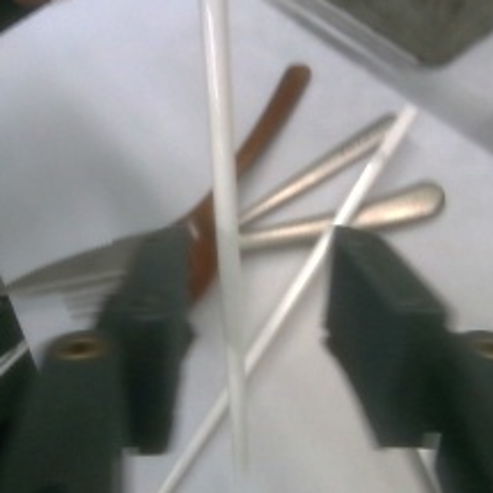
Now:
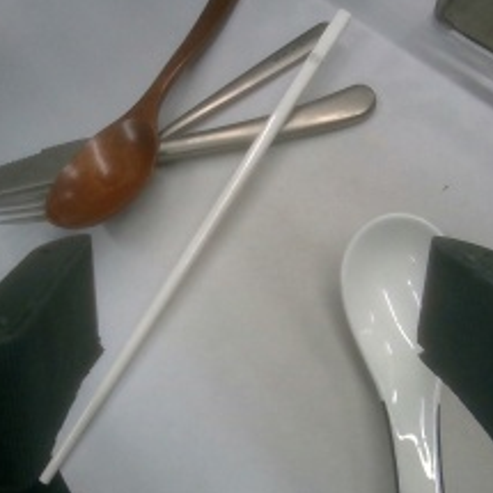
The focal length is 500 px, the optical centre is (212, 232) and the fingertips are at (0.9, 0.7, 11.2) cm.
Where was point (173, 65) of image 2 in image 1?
[238, 157]
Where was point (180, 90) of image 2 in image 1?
[244, 182]
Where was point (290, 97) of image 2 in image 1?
[356, 194]
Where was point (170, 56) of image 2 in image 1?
[236, 148]
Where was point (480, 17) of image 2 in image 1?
out of view
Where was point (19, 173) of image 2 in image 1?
[91, 261]
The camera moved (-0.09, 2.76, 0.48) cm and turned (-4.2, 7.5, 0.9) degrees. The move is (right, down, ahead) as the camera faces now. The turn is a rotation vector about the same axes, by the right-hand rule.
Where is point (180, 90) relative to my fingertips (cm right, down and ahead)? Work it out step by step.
Same point in image 1: (244, 182)
Lens distortion: small
Corrected for the turn = (244, 182) rotated by (4.2, -7.5, -0.9) degrees = (177, 145)
Parallax in y = 145 − 90 = 55 px
Pixels from centre = 145 − 232 = -87 px
Depth = (focal length × move down − pixels from centre × move ahead) / parallax = (500 × 2.76 − (-87) × 0.48) / 55 = (1380 − (-41.76)) / 55 = 1421.76 / 55 = 25.9 cm
Right of the camera = (x − centre x) × depth / focal length = (180 − 212) × 25.9 / 500 = -1.7 cm
Down from the camera = (y − centre y) × depth / focal length = (90 − 232) × 25.9 / 500 = -7.4 cm
From the fingertips = (right, down, depth) − fingertips = (-1.7, -7.4, 25.9) − (0.9, 0.7, 11.2) = (-2.6, -8.1, 14.7) cm
Is that point where the fingertips would close? no
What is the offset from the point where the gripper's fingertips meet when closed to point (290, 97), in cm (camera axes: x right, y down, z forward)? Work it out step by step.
Same point in image 1: (356, 194)
Lens distortion: small
Corrected for the turn = (356, 194) rotated by (4.2, -7.5, -0.9) degrees = (287, 157)
Parallax in y = 157 − 97 = 60 px
Pixels from centre = 157 − 232 = -75 px
Depth = (focal length × move down − pixels from centre × move ahead) / parallax = (500 × 2.76 − (-75) × 0.48) / 60 = (1380 − (-36)) / 60 = 1416 / 60 = 23.6 cm
Right of the camera = (x − centre x) × depth / focal length = (290 − 212) × 23.6 / 500 = 3.7 cm
Down from the camera = (y − centre y) × depth / focal length = (97 − 232) × 23.6 / 500 = -6.4 cm
From the fingertips = (right, down, depth) − fingertips = (3.7, -6.4, 23.6) − (0.9, 0.7, 11.2) = (2.8, -7.1, 12.4) cm
Is that point where the fingertips would close? no
